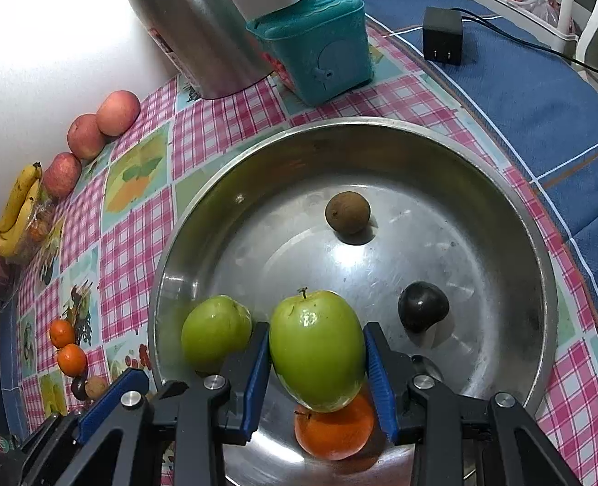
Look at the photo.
The z-distance from the camera to the spot at [377, 450] is 11.7 centimetres.
Seen from the camera, the steel bowl @ [540, 292] lies at a depth of 9.3 centimetres.
The range offset of the dark plum @ [421, 306] beyond the green apple @ [316, 349] is 2.9 centimetres.
From the look of it, the spot at [222, 118] is 25.6 centimetres from the camera.
In this image, the depth of the orange @ [337, 425] is roughly 10.5 centimetres.
The estimated depth of the spot at [445, 310] from the camera is 11.9 centimetres.
The camera is separated from the brown longan @ [347, 213] by 15.2 centimetres.
